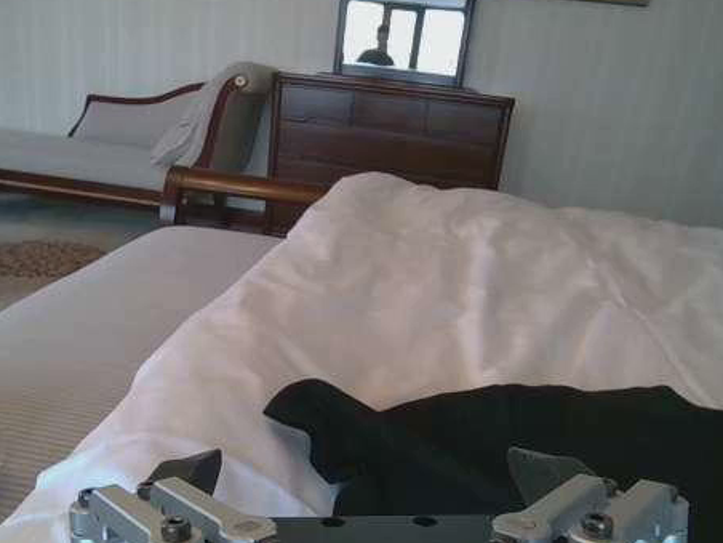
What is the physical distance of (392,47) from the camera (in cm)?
345.6

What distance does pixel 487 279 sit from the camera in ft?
2.77

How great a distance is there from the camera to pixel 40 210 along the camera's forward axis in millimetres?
3431

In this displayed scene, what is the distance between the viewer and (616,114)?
11.372 ft

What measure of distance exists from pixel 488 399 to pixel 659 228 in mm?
1183

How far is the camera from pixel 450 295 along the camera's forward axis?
77.0cm

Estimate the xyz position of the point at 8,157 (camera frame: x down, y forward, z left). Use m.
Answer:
(-0.551, 3.027, 1.713)

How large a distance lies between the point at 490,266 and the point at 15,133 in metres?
3.48

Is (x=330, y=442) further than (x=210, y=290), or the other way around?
(x=210, y=290)

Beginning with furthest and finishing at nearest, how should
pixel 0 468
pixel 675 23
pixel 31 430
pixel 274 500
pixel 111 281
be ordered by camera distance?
pixel 675 23 → pixel 111 281 → pixel 31 430 → pixel 0 468 → pixel 274 500

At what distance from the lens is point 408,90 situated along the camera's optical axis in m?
3.06

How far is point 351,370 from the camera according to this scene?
520 mm

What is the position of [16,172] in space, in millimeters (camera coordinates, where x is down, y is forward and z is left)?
(-486, 3056, 1691)

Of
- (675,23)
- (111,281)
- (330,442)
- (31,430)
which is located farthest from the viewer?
(675,23)

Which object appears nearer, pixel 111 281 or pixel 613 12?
pixel 111 281

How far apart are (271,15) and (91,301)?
9.193ft

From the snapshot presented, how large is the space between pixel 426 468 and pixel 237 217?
3.46 m

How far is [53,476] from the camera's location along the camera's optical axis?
352mm

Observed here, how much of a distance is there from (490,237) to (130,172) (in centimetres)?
236.4

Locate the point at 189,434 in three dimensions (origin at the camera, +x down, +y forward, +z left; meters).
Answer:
(0.093, 0.351, 0.098)

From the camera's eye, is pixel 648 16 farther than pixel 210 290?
Yes

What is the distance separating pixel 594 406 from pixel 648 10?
3.41 metres

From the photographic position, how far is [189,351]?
459 millimetres
